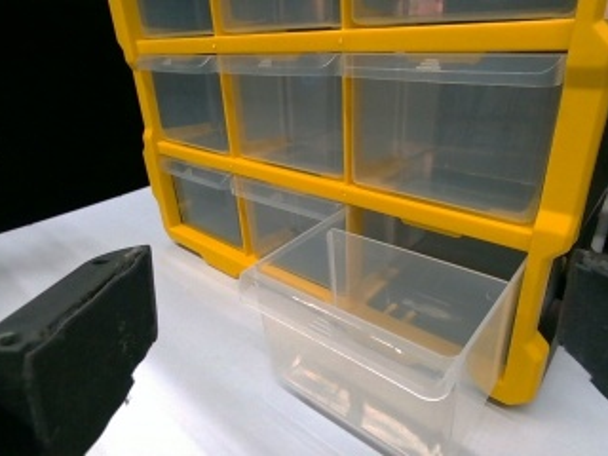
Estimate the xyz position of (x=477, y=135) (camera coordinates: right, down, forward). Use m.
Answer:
(0.089, -0.047, 0.208)

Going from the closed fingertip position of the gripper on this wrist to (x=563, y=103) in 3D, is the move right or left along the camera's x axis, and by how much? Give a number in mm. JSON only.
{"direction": "right", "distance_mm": 99}

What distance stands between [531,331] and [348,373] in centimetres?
10.2

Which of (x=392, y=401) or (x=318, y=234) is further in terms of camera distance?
(x=318, y=234)

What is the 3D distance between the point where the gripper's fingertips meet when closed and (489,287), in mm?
125

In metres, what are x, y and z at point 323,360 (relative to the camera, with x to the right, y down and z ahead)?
(0.010, 0.068, 0.213)

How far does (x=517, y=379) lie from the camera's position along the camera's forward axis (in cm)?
22.9

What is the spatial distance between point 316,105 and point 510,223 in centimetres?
14.2

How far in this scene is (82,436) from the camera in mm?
69

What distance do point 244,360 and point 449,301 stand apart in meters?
0.16

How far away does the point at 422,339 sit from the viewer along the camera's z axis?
25.2 cm

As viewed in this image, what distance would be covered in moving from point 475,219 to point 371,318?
0.325 ft

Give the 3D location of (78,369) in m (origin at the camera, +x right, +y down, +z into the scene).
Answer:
(-0.036, 0.023, 0.067)

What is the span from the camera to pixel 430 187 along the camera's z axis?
0.24m

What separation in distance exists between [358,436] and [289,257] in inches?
4.37

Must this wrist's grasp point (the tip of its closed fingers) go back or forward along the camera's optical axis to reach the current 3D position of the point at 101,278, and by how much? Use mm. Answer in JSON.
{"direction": "back", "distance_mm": 36}

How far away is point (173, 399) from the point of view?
275 millimetres

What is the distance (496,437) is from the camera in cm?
22.9

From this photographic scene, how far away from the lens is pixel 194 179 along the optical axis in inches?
15.49

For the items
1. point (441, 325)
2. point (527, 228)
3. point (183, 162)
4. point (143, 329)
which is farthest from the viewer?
point (183, 162)

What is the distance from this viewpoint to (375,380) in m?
0.19

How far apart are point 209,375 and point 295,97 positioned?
0.665ft

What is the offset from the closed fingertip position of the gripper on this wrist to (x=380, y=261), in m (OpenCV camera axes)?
(0.035, 0.014, 0.137)

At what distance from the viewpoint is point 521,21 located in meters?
0.17

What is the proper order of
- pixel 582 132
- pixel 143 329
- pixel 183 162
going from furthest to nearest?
pixel 183 162 > pixel 582 132 > pixel 143 329

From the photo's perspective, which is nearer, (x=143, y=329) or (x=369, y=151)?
(x=143, y=329)

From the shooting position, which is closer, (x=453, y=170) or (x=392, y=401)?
(x=392, y=401)
